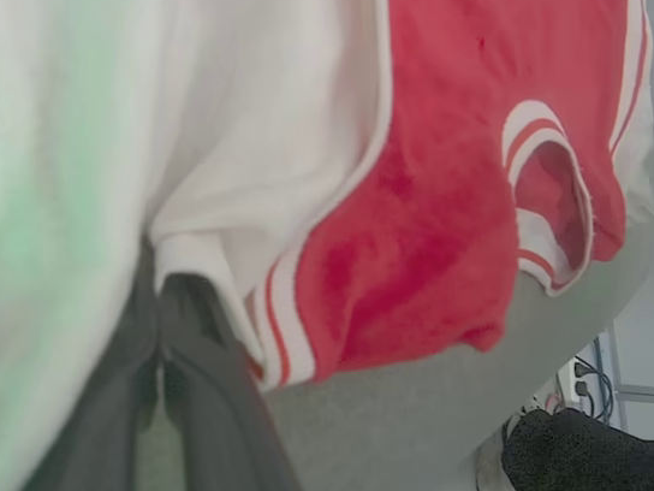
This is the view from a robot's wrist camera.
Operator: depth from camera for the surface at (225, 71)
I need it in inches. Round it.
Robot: 4
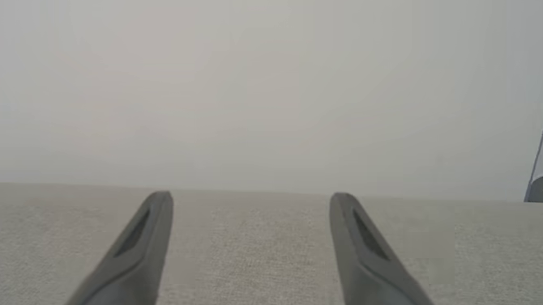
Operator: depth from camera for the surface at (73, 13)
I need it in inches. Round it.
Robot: 22
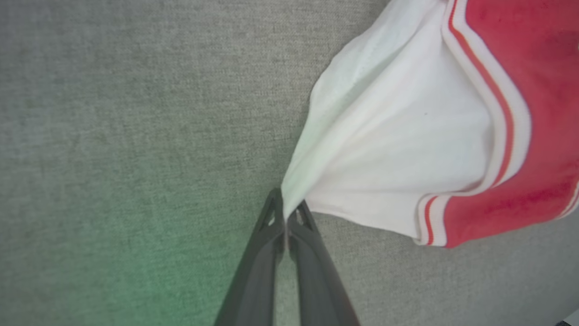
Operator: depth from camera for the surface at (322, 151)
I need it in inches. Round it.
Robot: 4
